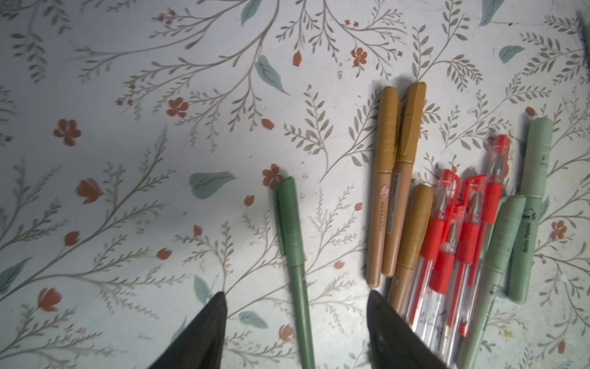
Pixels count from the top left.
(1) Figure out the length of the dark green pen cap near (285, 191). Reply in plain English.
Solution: It's about 0.056 meters long.
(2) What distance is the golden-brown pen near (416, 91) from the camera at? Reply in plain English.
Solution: That's 0.145 meters.
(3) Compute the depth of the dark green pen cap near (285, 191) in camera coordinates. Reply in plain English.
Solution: I'd estimate 0.141 meters.
